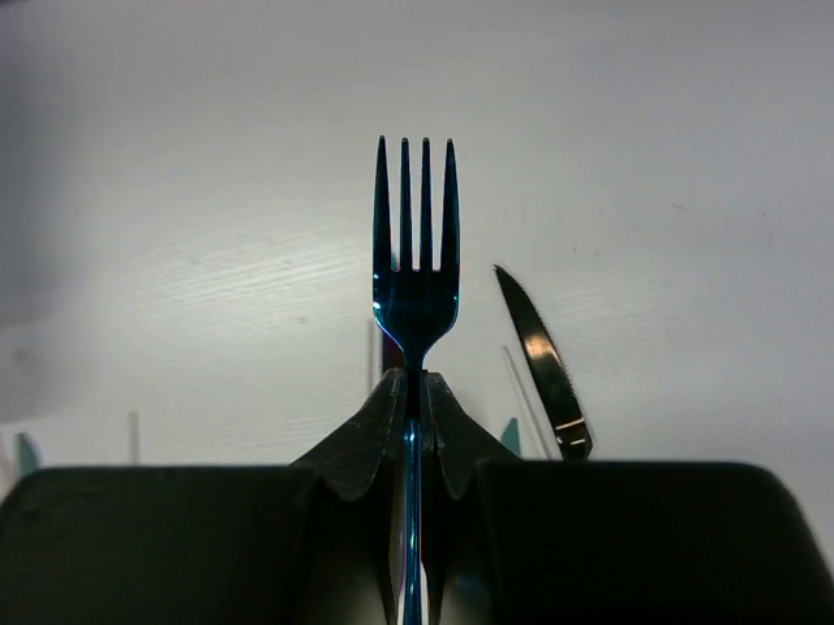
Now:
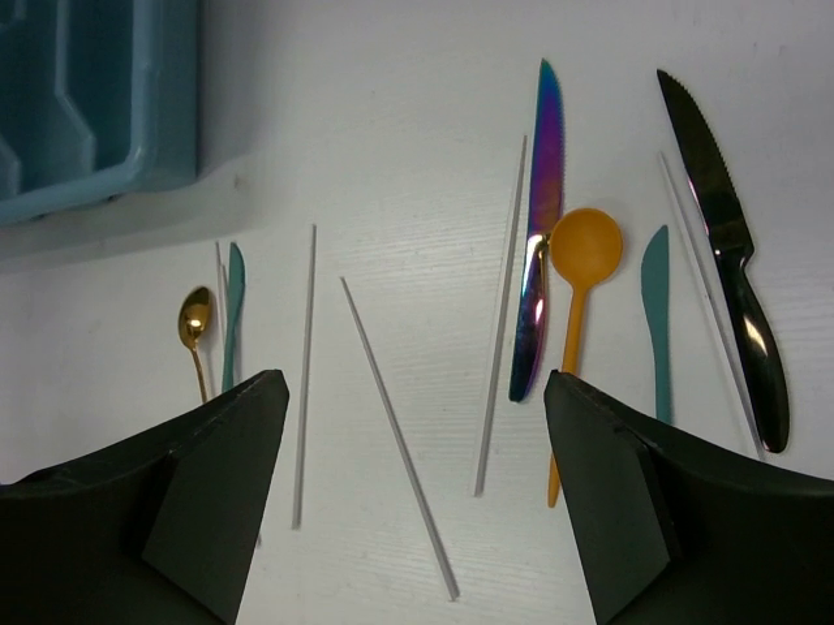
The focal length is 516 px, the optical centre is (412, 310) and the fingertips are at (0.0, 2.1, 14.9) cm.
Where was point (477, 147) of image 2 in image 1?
[320, 332]
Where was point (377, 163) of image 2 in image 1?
[206, 344]
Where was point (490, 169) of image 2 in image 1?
[335, 359]
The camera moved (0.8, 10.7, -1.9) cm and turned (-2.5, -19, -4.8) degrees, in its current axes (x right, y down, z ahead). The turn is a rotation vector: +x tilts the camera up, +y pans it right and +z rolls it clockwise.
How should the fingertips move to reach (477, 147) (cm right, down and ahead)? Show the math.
Same point in image 1: (320, 332)
Lens distortion: small
With the camera's turn undone = (320, 332) rotated by (2.5, 19, 4.8) degrees = (492, 309)
Shift in y = 309 - 147 = 162 px
Pixels from centre = 309 - 310 = -1 px
Depth = (focal length * move down - pixels from centre * move ahead) / shift = (516 * 10.7 - (-1) * (-1.9)) / 162 = (5521.2 - 1.9) / 162 = 5519.3 / 162 = 34.1 cm
Right of the camera = (x - centre x) * depth / focal length = (477 - 412) * 34.1 / 516 = 4.3 cm
Down from the camera = (y - centre y) * depth / focal length = (147 - 310) * 34.1 / 516 = -10.8 cm
Offset = (right, down, depth) - fingertips = (4.3, -10.8, 34.1) - (0.0, 2.1, 14.9) = (4.3, -12.9, 19.2) cm
Between the fingers? no
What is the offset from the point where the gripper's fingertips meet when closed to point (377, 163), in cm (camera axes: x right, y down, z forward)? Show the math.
Same point in image 1: (206, 344)
Lens distortion: small
With the camera's turn undone = (206, 344) rotated by (2.5, 19, 4.8) degrees = (386, 310)
Shift in y = 310 - 163 = 147 px
Pixels from centre = 310 - 310 = 0 px
Depth = (focal length * move down - pixels from centre * move ahead) / shift = (516 * 10.7 - 0 * (-1.9)) / 147 = (5521.2 - 0) / 147 = 5521.2 / 147 = 37.6 cm
Right of the camera = (x - centre x) * depth / focal length = (377 - 412) * 37.6 / 516 = -2.6 cm
Down from the camera = (y - centre y) * depth / focal length = (163 - 310) * 37.6 / 516 = -10.7 cm
Offset = (right, down, depth) - fingertips = (-2.6, -10.7, 37.6) - (0.0, 2.1, 14.9) = (-2.6, -12.8, 22.7) cm
Between the fingers? no
